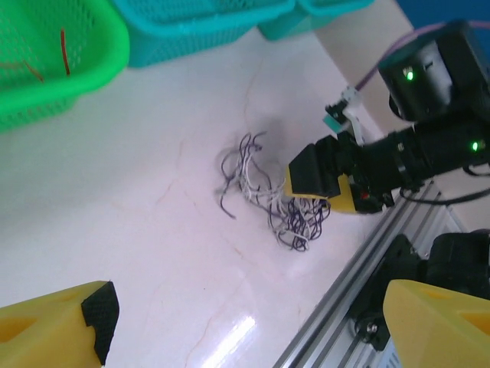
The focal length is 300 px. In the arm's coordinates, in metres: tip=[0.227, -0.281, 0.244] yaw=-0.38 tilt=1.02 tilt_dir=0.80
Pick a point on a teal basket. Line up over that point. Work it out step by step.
Teal basket: at (169, 30)
Spot straight below the gripper: (120, 319)
Gap right in the image ≈ -0.017 m (measured in the arm's xy plane; from this camera angle, the point appears right of the landing spot)
Gap up in the image ≈ 0.237 m
Image right, in the arm's axes = (cos(yaw), sin(yaw)) = (cos(-0.38), sin(-0.38)) = (0.929, -0.371)
Image up, in the arm's axes = (-sin(yaw), cos(yaw)) = (0.371, 0.929)
Move = gap right × image right + gap up × image up = -0.017 × (0.929, -0.371) + 0.237 × (0.371, 0.929) = (0.072, 0.226) m
New position = tip + move = (0.227, -0.281) + (0.072, 0.226) = (0.299, -0.055) m
Distance to move = √(0.072² + 0.226²) = 0.237 m
Lined up before the move (within 0.02 m)? 0.237 ≥ 0.02, so no
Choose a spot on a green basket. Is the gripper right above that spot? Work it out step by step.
Green basket: at (38, 90)
Spot straight below the gripper: (120, 319)
Gap right in the image ≈ -0.095 m
Gap up in the image ≈ 0.138 m
Image right, in the arm's axes = (cos(yaw), sin(yaw)) = (cos(-0.38), sin(-0.38)) = (0.929, -0.371)
Image up, in the arm's axes = (-sin(yaw), cos(yaw)) = (0.371, 0.929)
Move = gap right × image right + gap up × image up = -0.095 × (0.929, -0.371) + 0.138 × (0.371, 0.929) = (-0.037, 0.163) m
New position = tip + move = (0.227, -0.281) + (-0.037, 0.163) = (0.190, -0.118) m
Distance to move = √((-0.037)² + 0.163²) = 0.167 m
Lined up (within 0.02 m)? 0.167 ≥ 0.02, so no
